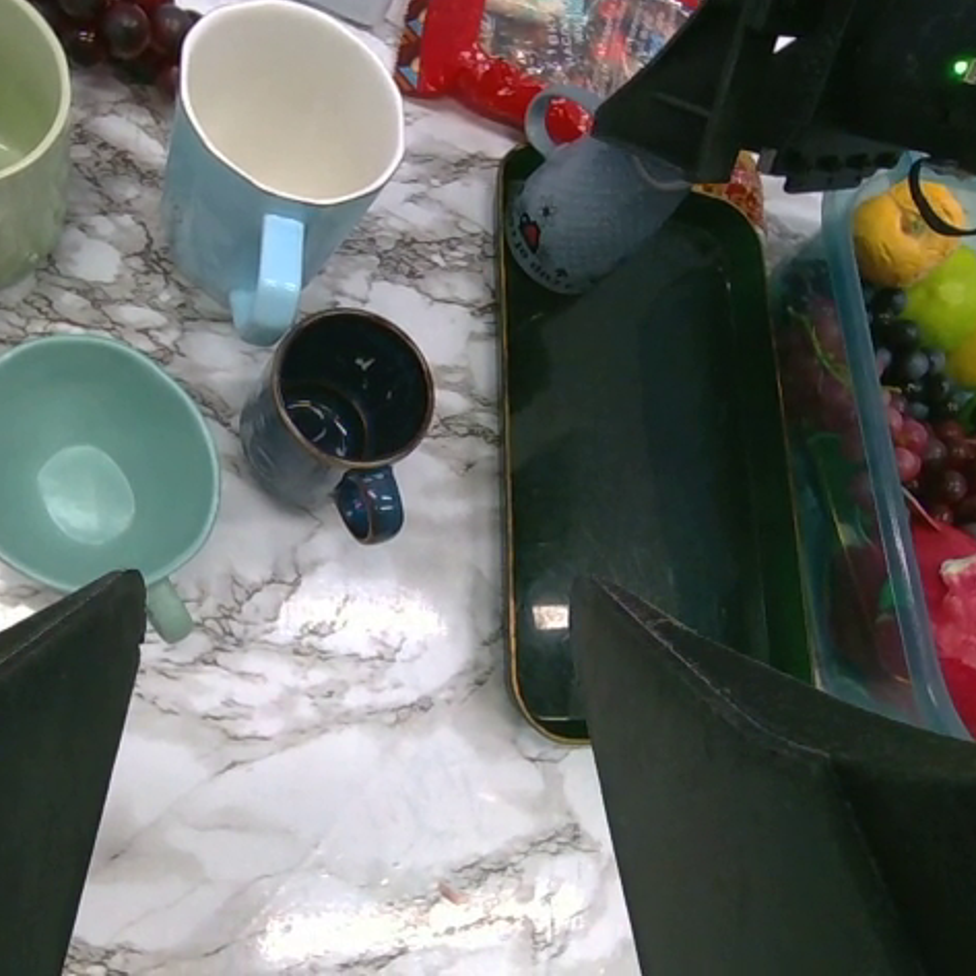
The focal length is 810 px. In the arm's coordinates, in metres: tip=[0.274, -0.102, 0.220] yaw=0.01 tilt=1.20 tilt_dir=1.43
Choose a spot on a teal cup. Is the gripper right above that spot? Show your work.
Teal cup: at (79, 450)
Where the gripper would land: (192, 672)
Error right in the image ≈ -0.053 m
Error up in the image ≈ 0.088 m
Image right, in the arm's axes = (cos(yaw), sin(yaw)) = (cos(0.01), sin(0.01)) = (1.000, 0.010)
Image up, in the arm's axes = (-sin(yaw), cos(yaw)) = (-0.010, 1.000)
Move = error right · image right + error up · image up = -0.053 · (1.000, 0.010) + 0.088 · (-0.010, 1.000) = (-0.054, 0.087) m
Target = tip + move = (0.274, -0.102) + (-0.054, 0.087) = (0.220, -0.015) m
Distance to move = √((-0.054)² + 0.087²) = 0.102 m
Lined up (within 0.02 m)? 0.102 ≥ 0.02, so no
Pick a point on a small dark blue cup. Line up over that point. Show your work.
Small dark blue cup: at (339, 407)
Where the gripper would land: (192, 672)
Error right in the image ≈ 0.054 m
Error up in the image ≈ 0.117 m
Image right, in the arm's axes = (cos(yaw), sin(yaw)) = (cos(0.01), sin(0.01)) = (1.000, 0.010)
Image up, in the arm's axes = (-sin(yaw), cos(yaw)) = (-0.010, 1.000)
Move = error right · image right + error up · image up = 0.054 · (1.000, 0.010) + 0.117 · (-0.010, 1.000) = (0.053, 0.118) m
Target = tip + move = (0.274, -0.102) + (0.053, 0.118) = (0.327, 0.016) m
Distance to move = √(0.053² + 0.118²) = 0.129 m
Lined up before the move (within 0.02 m)? 0.129 ≥ 0.02, so no
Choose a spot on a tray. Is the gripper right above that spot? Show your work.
Tray: at (646, 481)
Where the gripper would land: (192, 672)
Error right in the image ≈ 0.234 m
Error up in the image ≈ 0.107 m
Image right, in the arm's axes = (cos(yaw), sin(yaw)) = (cos(0.01), sin(0.01)) = (1.000, 0.010)
Image up, in the arm's axes = (-sin(yaw), cos(yaw)) = (-0.010, 1.000)
Move = error right · image right + error up · image up = 0.234 · (1.000, 0.010) + 0.107 · (-0.010, 1.000) = (0.233, 0.109) m
Target = tip + move = (0.274, -0.102) + (0.233, 0.109) = (0.507, 0.007) m
Distance to move = √(0.233² + 0.109²) = 0.257 m
Lined up (within 0.02 m)? 0.257 ≥ 0.02, so no
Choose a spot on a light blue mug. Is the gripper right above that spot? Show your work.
Light blue mug: at (285, 145)
Where the gripper would land: (192, 672)
Error right in the image ≈ 0.006 m
Error up in the image ≈ 0.182 m
Image right, in the arm's axes = (cos(yaw), sin(yaw)) = (cos(0.01), sin(0.01)) = (1.000, 0.010)
Image up, in the arm's axes = (-sin(yaw), cos(yaw)) = (-0.010, 1.000)
Move = error right · image right + error up · image up = 0.006 · (1.000, 0.010) + 0.182 · (-0.010, 1.000) = (0.004, 0.182) m
Target = tip + move = (0.274, -0.102) + (0.004, 0.182) = (0.278, 0.080) m
Distance to move = √(0.004² + 0.182²) = 0.182 m
Lined up (within 0.02 m)? 0.182 ≥ 0.02, so no
